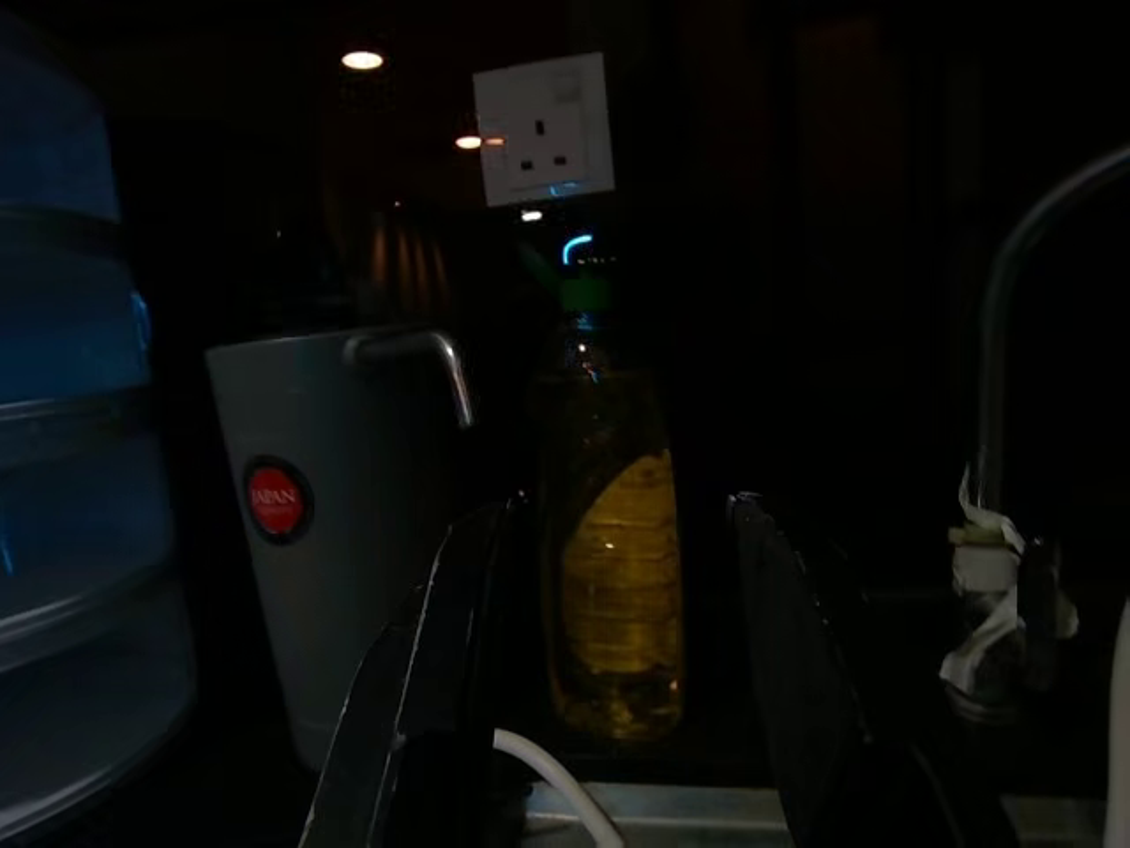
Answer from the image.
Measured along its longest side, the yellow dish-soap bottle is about 10.4 inches.
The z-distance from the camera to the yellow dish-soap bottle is 15.8 inches.
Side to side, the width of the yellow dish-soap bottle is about 3.1 inches.
